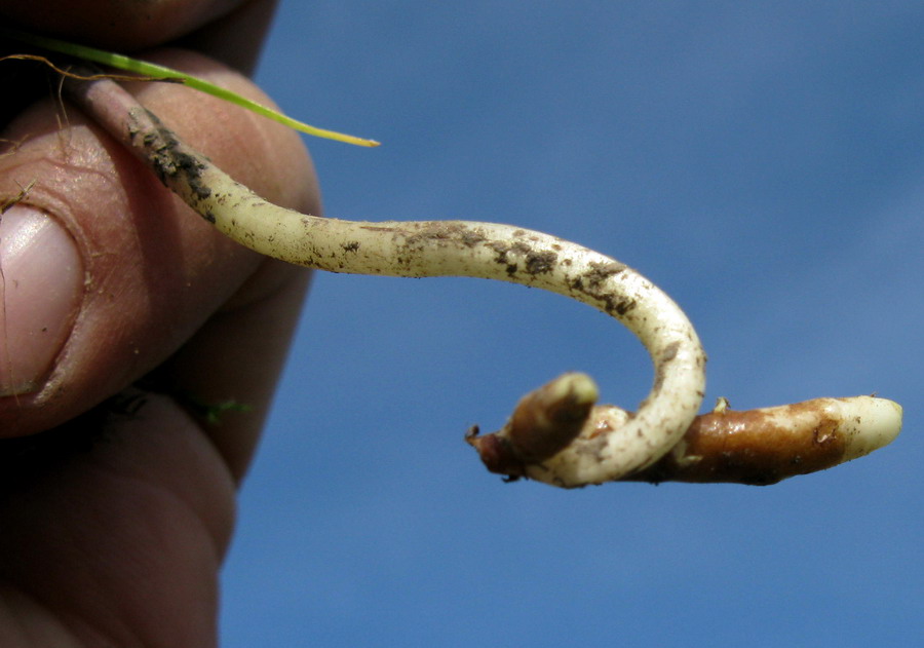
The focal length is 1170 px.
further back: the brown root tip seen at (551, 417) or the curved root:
the curved root
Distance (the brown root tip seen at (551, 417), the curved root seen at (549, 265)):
2.7 centimeters
